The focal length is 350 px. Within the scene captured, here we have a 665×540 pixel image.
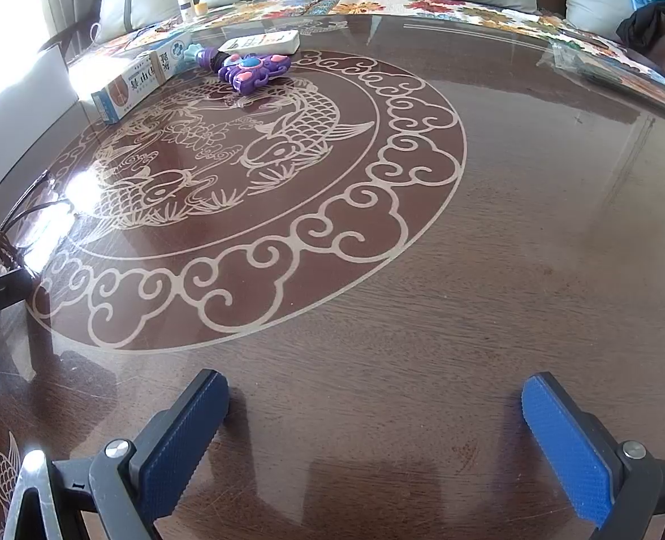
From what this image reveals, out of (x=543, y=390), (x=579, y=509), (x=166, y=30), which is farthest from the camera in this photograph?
(x=166, y=30)

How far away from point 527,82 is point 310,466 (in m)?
0.341

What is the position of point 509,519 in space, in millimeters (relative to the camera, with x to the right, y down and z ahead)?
(54, 81, 80)

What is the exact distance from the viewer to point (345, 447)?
4.04 inches

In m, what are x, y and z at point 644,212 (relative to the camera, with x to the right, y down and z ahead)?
(0.193, -0.038, 0.150)

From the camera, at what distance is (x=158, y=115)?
260 millimetres

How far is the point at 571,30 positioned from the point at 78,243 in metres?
1.249

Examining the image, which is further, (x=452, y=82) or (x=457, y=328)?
(x=452, y=82)

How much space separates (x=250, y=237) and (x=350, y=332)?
0.067 metres

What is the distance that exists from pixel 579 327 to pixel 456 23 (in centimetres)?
47.1

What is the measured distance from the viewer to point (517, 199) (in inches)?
6.31

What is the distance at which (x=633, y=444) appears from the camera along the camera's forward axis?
0.054 meters

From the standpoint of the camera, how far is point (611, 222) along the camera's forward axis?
0.147 meters

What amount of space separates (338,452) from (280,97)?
24.4 cm

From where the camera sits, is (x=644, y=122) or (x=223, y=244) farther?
(x=644, y=122)

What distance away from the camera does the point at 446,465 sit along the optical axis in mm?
95

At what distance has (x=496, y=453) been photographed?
0.310 feet

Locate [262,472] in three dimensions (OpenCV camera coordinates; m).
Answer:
(-0.025, 0.066, 0.100)

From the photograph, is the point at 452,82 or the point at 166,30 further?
the point at 166,30

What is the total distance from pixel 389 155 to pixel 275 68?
0.493ft

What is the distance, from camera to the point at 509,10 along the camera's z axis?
760mm

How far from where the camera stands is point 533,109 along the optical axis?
8.68 inches

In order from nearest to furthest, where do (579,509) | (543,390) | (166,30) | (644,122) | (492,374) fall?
(579,509) < (543,390) < (492,374) < (644,122) < (166,30)
